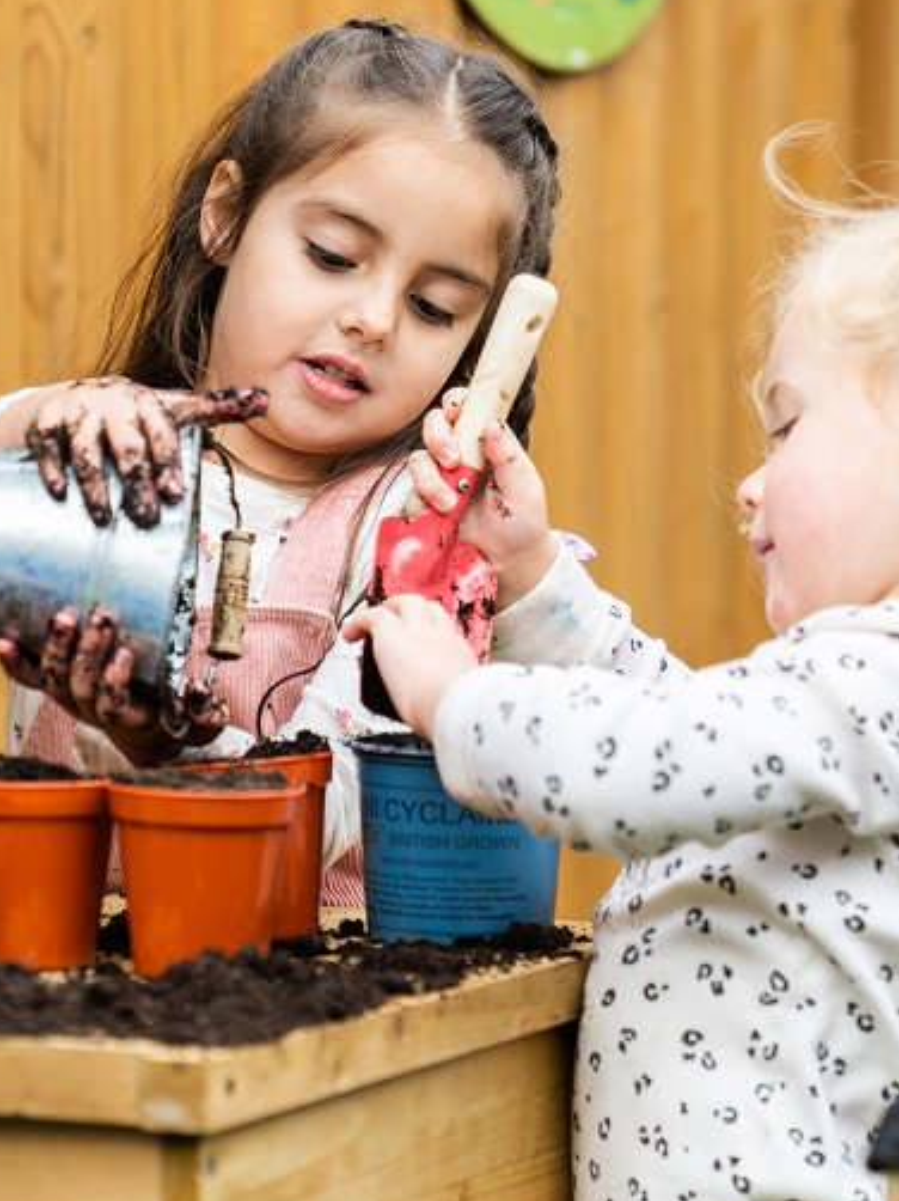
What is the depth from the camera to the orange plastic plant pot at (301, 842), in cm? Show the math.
Opposite edges: (278, 752), (278, 942)
Real size across the line of sight: about 10.6 cm
Apparent size = 942 - 752 = 190 px
Focal length: about 2660 px
Distance = focal length * real size / apparent size = 2660 * 10.6 / 190 = 148.4 cm
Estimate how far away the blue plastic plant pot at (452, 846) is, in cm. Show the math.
Opposite edges: (412, 734), (412, 941)
Real size across the line of sight: about 12.0 cm
Apparent size = 941 - 734 = 207 px
Distance = focal length * real size / apparent size = 2660 * 12.0 / 207 = 154.2 cm
